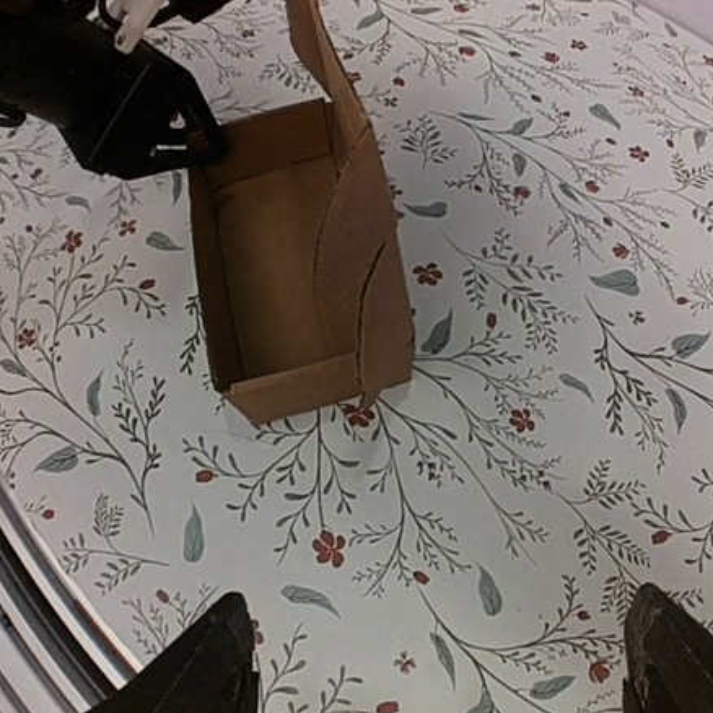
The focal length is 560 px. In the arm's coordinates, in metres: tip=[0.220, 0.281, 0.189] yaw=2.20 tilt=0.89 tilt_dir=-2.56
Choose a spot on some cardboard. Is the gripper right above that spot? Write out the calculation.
Cardboard: pixel (293, 220)
Where the gripper would land: (420, 602)
Error right in the image ≈ -0.079 m
Error up in the image ≈ 0.227 m
Image right, in the arm's axes = (cos(yaw), sin(yaw)) = (cos(2.20), sin(2.20)) = (-0.589, 0.808)
Image up, in the arm's axes = (-sin(yaw), cos(yaw)) = (-0.808, -0.589)
Move = error right × image right + error up × image up = -0.079 × (-0.589, 0.808) + 0.227 × (-0.808, -0.589) = (-0.137, -0.198) m
Goal = tip + move = (0.220, 0.281) + (-0.137, -0.198) = (0.083, 0.083) m
Length of the move = √((-0.137)² + (-0.198)²) = 0.241 m
Lined up (within 0.02 m)? 0.241 ≥ 0.02, so no
